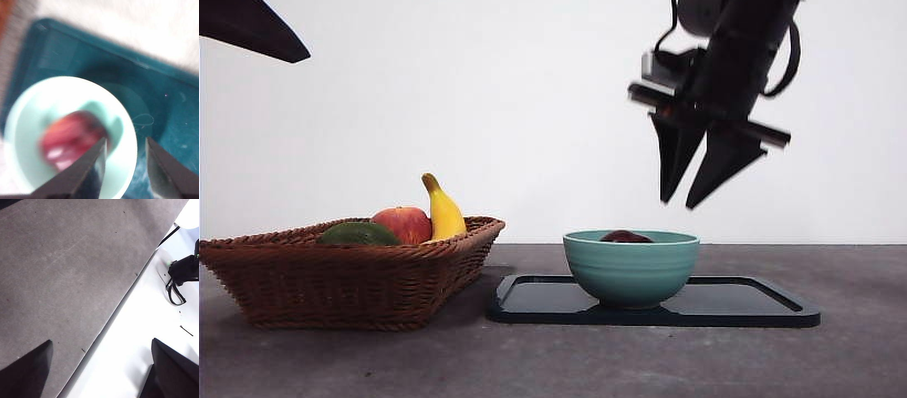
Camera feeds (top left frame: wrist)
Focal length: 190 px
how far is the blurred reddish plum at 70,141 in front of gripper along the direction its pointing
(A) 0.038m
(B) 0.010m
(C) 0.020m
(A)
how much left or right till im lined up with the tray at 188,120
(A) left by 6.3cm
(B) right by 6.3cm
(B)
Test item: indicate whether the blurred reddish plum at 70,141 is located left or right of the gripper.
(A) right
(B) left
(B)
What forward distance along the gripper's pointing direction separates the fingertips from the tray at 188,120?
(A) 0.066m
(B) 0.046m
(A)
